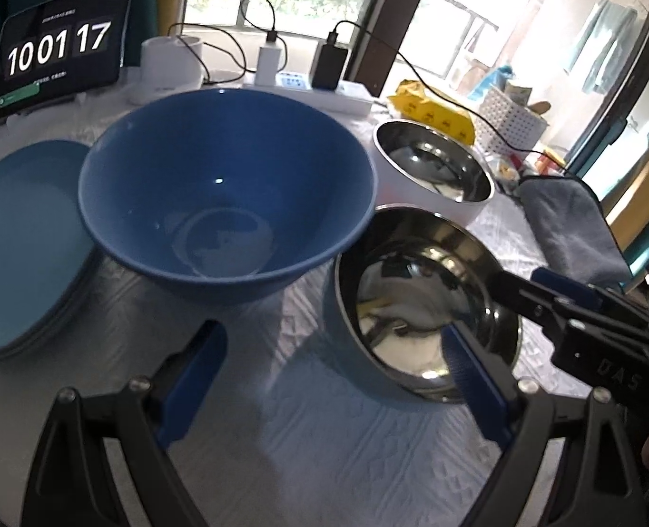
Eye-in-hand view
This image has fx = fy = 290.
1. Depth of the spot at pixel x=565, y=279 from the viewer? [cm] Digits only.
14.8
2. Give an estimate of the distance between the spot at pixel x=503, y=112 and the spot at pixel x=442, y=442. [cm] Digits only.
45.9
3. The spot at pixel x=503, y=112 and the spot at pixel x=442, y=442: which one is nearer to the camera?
spot at pixel x=442, y=442
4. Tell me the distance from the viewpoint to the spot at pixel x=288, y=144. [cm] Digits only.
20.3
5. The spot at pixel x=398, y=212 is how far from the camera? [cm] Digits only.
17.2
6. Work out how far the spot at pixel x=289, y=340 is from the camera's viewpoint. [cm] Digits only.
17.8
